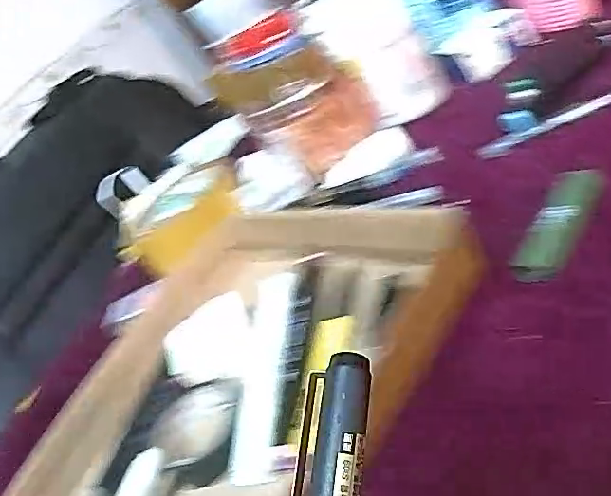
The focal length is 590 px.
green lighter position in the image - (556,222)
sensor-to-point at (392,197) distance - 39.9 cm
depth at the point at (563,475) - 19.0 cm
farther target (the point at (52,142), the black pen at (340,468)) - The point at (52,142)
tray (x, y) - (441,252)
